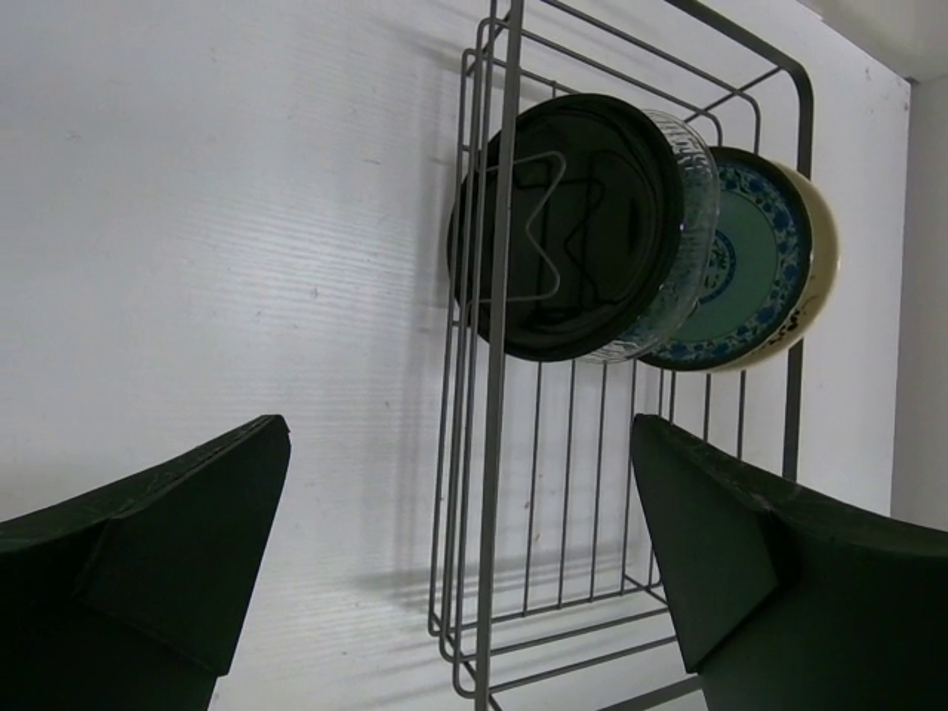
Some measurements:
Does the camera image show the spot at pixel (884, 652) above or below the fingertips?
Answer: below
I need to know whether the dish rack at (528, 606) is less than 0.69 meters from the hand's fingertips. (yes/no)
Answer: yes
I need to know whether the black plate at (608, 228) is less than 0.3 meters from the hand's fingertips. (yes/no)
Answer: yes
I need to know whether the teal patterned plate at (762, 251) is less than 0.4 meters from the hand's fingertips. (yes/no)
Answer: yes
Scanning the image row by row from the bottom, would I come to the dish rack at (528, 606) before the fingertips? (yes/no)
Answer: yes
